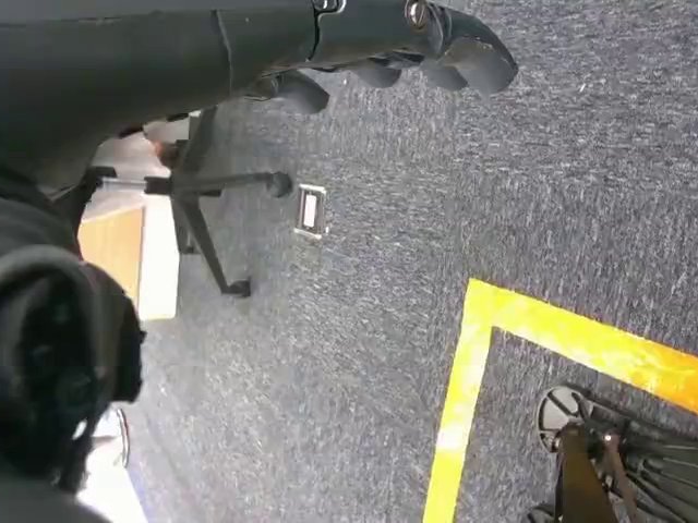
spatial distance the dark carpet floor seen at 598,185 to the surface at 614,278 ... 10.2 centimetres
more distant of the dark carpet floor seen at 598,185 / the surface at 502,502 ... the surface at 502,502
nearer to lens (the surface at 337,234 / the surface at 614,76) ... the surface at 614,76
